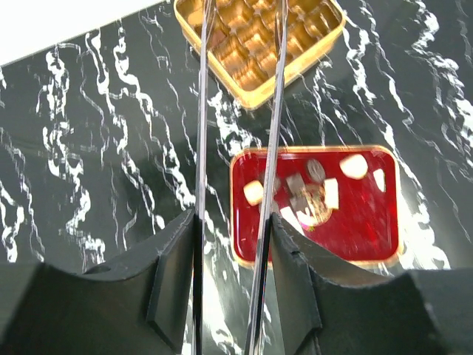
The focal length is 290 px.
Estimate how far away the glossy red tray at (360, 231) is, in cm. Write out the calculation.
Physical span: about 17.1 cm
Edge pixels: (278, 206), (396, 204)
Span in pixels = sqrt((396 - 278)^2 + (206 - 204)^2) = 118 px
Depth = focal length * physical span / span in pixels = 290 * 17.1 / 118 = 42.0 cm
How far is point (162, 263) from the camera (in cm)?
8.1
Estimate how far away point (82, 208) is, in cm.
44.5
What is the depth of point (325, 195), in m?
0.42
